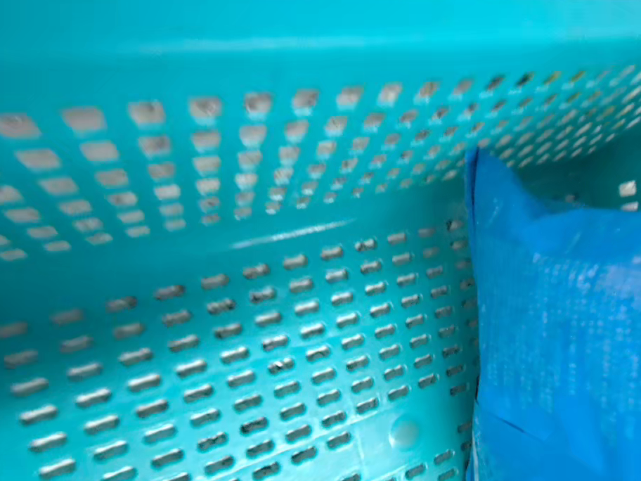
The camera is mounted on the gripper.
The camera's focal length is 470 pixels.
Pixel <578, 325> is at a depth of 12.3 cm.
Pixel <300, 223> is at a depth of 19.4 cm.
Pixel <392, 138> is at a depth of 14.8 cm.
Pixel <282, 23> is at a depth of 9.4 cm.
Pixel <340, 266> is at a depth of 20.0 cm.
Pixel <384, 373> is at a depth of 20.3 cm.
